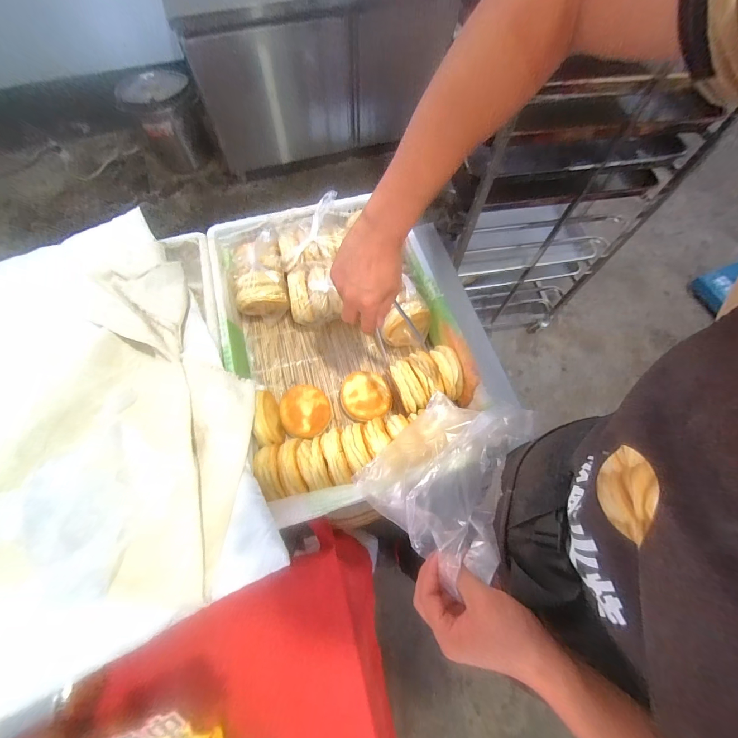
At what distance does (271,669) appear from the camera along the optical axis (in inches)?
22.69

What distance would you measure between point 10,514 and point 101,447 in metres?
0.109

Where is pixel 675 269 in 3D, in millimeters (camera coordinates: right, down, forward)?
(1667, -538, 1827)

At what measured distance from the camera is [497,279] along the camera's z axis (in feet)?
4.201

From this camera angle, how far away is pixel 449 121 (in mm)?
324

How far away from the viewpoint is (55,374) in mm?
534

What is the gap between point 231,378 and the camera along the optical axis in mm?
534

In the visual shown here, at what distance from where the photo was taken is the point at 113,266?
61.4cm

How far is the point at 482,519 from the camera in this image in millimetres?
430

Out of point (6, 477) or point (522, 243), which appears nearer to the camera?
point (6, 477)

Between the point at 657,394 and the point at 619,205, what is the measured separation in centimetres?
112.2

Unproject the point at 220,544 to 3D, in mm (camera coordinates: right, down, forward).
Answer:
(-183, 216, 415)

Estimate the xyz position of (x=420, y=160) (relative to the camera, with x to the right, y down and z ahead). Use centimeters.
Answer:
(5.3, -21.6, 34.8)

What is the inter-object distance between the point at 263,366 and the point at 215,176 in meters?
1.947

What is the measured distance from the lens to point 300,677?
57.3 cm

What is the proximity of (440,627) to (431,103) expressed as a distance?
0.505 m

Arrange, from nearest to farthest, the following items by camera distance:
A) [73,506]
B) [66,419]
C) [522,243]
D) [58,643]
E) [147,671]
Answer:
[58,643], [73,506], [66,419], [147,671], [522,243]

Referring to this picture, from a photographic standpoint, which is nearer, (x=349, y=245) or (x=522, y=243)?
(x=349, y=245)

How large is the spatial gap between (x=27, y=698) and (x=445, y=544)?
47.6 centimetres

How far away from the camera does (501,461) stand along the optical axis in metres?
0.489

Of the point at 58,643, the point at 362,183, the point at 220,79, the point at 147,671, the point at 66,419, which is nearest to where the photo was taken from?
the point at 58,643

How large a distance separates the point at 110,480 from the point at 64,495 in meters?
0.047

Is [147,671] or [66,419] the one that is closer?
[66,419]
